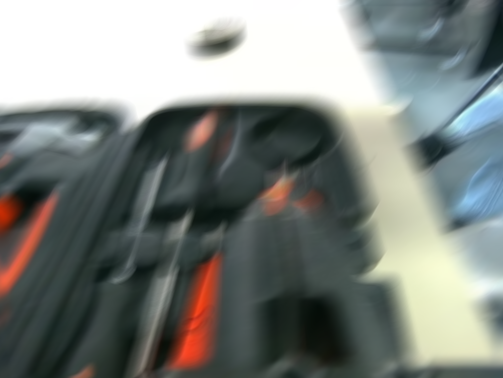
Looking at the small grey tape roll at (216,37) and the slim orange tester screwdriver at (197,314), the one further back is the small grey tape roll.
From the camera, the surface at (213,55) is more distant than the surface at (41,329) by 9.2 in.
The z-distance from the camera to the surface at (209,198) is 7.0 in.
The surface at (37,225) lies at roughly 6.2 in from the camera.
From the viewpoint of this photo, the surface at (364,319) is 2.4 in away.
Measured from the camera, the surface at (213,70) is 13.0 in away.
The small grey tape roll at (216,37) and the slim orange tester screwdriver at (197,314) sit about 12.7 in from each other.
